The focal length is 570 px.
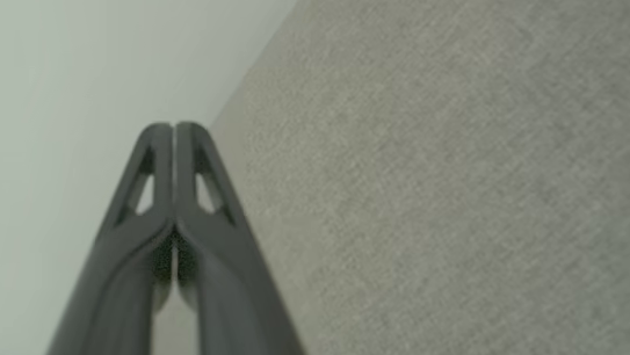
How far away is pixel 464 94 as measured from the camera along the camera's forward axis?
23.7cm

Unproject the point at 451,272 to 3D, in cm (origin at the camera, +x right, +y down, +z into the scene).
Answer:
(4.5, 3.1, 21.7)

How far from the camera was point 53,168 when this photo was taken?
0.693m

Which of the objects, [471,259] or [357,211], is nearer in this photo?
[471,259]

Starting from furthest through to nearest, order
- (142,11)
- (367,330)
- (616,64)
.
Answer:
(142,11), (367,330), (616,64)

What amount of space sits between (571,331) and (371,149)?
4.40 inches

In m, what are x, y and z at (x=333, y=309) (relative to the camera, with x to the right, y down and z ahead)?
(0.006, 0.054, 0.254)

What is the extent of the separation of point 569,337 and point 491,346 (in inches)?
0.92

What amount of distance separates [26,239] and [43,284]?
10.0 cm

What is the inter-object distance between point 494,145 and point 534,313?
0.190ft

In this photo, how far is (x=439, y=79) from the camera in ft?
0.825

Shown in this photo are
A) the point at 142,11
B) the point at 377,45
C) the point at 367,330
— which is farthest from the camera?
the point at 142,11

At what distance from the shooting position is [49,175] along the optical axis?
0.699 metres

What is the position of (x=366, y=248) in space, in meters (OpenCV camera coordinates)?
(0.019, 0.029, 0.251)

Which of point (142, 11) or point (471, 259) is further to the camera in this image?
point (142, 11)

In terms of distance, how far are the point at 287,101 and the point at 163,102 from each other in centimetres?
34.9

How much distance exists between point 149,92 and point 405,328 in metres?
0.505

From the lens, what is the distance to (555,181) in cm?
19.9

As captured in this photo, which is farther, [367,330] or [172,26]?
[172,26]

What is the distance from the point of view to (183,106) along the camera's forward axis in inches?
26.28

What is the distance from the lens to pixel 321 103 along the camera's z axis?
0.317 m

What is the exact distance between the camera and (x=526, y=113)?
0.704 ft

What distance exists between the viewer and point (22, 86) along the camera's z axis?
60.9 centimetres
